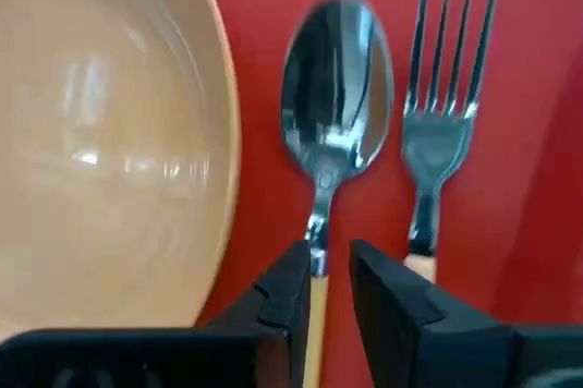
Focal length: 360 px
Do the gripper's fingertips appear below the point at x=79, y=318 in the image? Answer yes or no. no
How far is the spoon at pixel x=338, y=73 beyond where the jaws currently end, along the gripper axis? 3.1 cm
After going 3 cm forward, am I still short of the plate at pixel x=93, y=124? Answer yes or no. yes
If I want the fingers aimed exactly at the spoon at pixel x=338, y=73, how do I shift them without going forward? 0.3 cm right, then 5.2 cm up
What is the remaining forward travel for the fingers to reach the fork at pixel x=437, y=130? 2.2 cm
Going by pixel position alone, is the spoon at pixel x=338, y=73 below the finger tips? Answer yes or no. no
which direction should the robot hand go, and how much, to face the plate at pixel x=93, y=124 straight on 10.9 cm left, then 2.7 cm up
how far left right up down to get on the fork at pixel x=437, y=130 3.6 cm right, then 3.4 cm up
